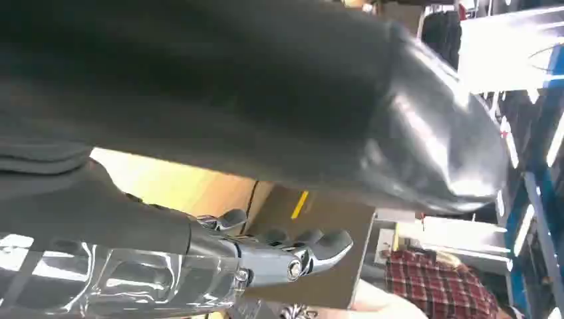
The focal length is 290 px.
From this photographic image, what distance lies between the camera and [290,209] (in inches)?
20.48

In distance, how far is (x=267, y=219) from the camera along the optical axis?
1.770 feet

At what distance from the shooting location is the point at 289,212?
1.681 ft
